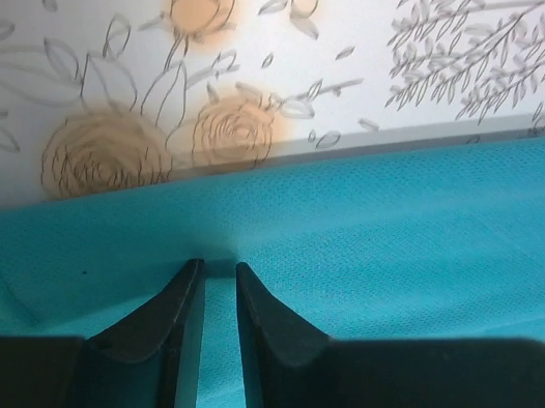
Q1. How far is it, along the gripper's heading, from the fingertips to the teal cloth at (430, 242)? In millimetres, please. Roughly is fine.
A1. 9 mm

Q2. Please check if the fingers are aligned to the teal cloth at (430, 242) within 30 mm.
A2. no

